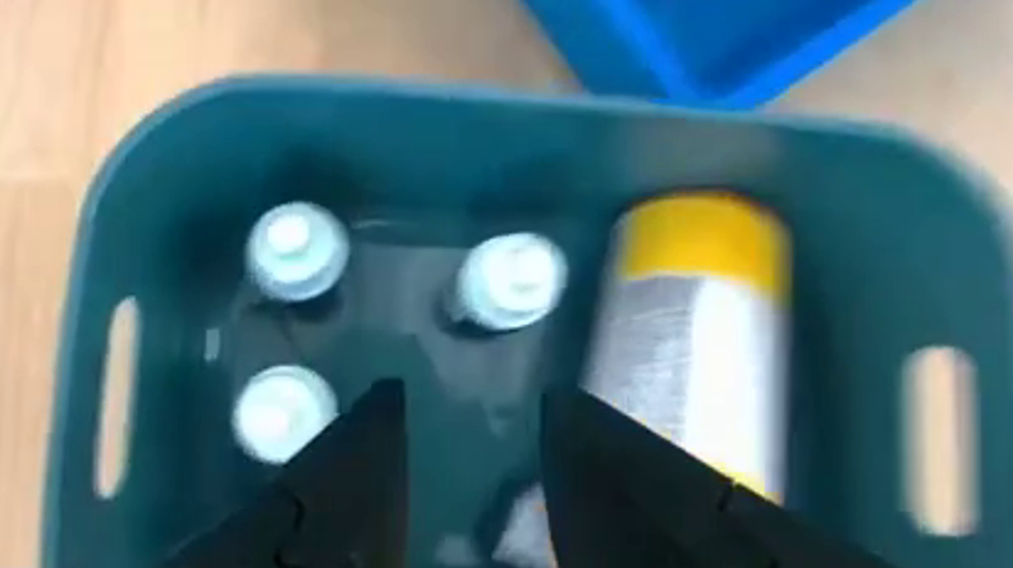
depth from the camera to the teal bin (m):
0.15
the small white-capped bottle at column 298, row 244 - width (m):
0.02
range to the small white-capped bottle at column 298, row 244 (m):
0.14
